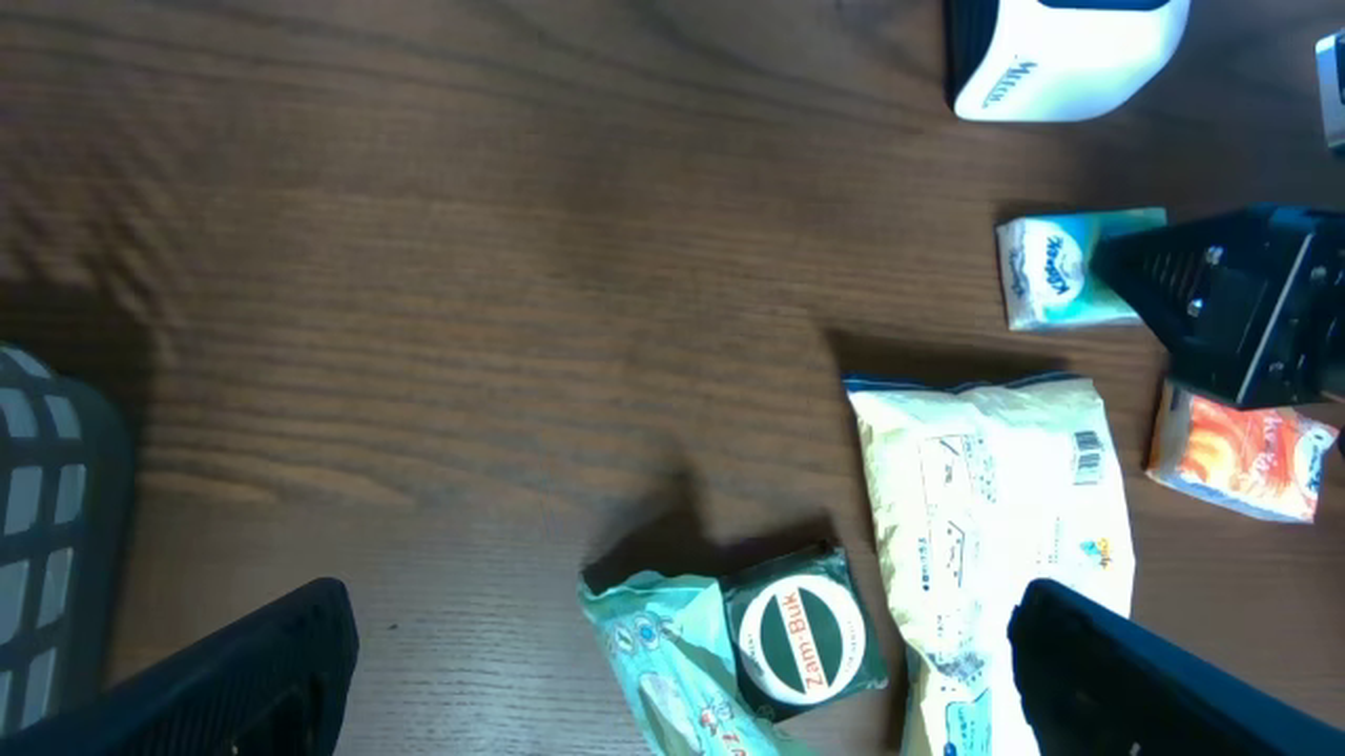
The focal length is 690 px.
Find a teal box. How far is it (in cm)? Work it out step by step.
Location: (1058, 297)
Edge pixels: (1080, 213), (1088, 324)
Size in the image = √((1088 - 1080)² + (324 - 213)²) = 111 px
Physical size ≈ 5.3 cm
Distance from the camera = focal length × physical size / size in the image = 690 × 5.3 / 111 = 32.9 cm
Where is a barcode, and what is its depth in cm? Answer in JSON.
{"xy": [1085, 439], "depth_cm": 29.4}
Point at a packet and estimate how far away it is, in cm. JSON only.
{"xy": [992, 469], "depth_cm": 27.5}
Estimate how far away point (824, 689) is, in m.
0.29
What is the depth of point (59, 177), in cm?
30.2
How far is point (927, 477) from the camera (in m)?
0.27
